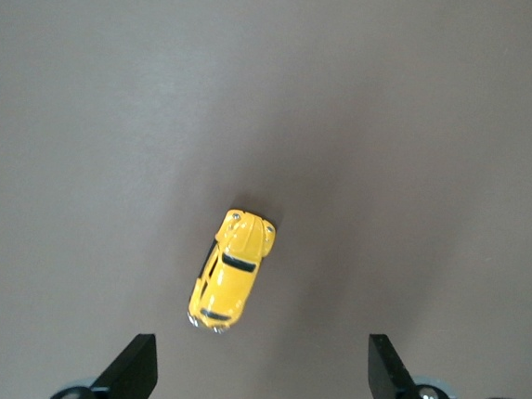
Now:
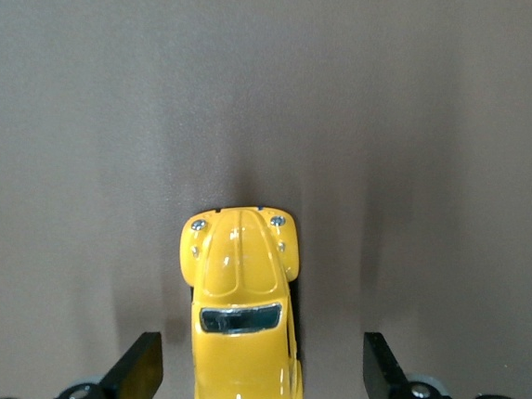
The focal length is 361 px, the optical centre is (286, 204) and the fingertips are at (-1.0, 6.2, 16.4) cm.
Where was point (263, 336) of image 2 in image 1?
[244, 274]
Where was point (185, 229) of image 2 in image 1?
[228, 215]
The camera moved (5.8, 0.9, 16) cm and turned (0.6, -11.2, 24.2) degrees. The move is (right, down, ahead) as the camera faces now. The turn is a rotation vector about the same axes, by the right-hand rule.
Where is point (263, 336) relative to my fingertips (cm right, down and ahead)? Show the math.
Match in image 1: (244, 274)
Lens distortion: small
With the camera's turn undone = (244, 274) rotated by (-0.6, 11.2, -24.2) degrees = (346, 275)
Disparity in x = 346 - 263 = 83 px
Pixels from centre = 346 - 286 = 60 px
Depth = (focal length · move right - pixels from centre · move ahead) / disparity = (361 · 5.8 - 60 · 16) / 83 = (2093.8 - 960) / 83 = 1133.8 / 83 = 13.7 cm
Right of the camera = (x - centre x) · depth / focal length = (263 - 286) · 13.7 / 361 = -0.9 cm
Down from the camera = (y - centre y) · depth / focal length = (336 - 204) · 13.7 / 361 = 5.0 cm
Offset = (right, down, depth) - fingertips = (-0.9, 5.0, 13.7) - (-1.0, 6.2, 16.4) = (0.1, -1.2, -2.7) cm
Between the fingers? maybe
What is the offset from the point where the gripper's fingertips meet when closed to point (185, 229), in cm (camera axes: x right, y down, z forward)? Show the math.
Match in image 1: (228, 215)
Lens distortion: small
With the camera's turn undone = (228, 215) rotated by (-0.6, 11.2, -24.2) degrees = (307, 227)
Disparity in x = 307 - 185 = 122 px
Pixels from centre = 307 - 286 = 21 px
Depth = (focal length · move right - pixels from centre · move ahead) / disparity = (361 · 5.8 - 21 · 16) / 122 = (2093.8 - 336) / 122 = 1757.8 / 122 = 14.4 cm
Right of the camera = (x - centre x) · depth / focal length = (185 - 286) · 14.4 / 361 = -4.0 cm
Down from the camera = (y - centre y) · depth / focal length = (229 - 204) · 14.4 / 361 = 1.0 cm
Offset = (right, down, depth) - fingertips = (-4.0, 1.0, 14.4) - (-1.0, 6.2, 16.4) = (-3.0, -5.2, -2.0) cm
Between the fingers? no
